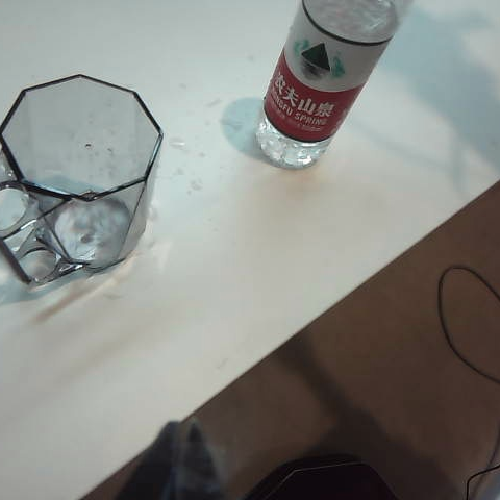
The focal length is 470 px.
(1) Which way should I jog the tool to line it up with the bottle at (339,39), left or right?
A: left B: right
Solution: B
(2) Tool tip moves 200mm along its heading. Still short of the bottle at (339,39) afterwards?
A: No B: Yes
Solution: B
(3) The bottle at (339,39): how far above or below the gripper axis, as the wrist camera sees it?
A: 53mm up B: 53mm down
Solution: A
